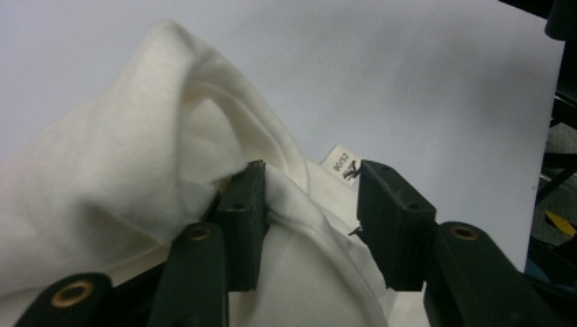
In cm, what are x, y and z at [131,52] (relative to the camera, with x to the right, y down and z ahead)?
(-10.8, -7.7, 20.2)

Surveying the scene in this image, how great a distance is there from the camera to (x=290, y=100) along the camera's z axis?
199 mm

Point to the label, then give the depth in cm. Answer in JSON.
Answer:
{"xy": [340, 164], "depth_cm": 17.8}

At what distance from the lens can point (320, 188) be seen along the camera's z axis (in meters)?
0.166

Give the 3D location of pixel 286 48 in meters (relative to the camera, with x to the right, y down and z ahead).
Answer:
(-0.001, -0.088, 0.224)

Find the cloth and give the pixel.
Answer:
[138,151]

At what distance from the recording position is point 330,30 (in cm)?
24.1

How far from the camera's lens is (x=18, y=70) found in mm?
182

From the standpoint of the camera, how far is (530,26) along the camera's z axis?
28.1 centimetres

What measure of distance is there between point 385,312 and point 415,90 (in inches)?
6.22

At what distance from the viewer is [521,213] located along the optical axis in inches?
7.08

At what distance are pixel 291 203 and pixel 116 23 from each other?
20.5cm

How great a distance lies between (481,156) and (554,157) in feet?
3.886

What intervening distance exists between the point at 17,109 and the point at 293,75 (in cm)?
16.8

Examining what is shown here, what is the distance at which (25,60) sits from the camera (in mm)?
186

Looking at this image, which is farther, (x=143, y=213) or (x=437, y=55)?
(x=437, y=55)

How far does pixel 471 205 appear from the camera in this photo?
178mm

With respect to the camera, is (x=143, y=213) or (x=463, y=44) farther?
(x=463, y=44)
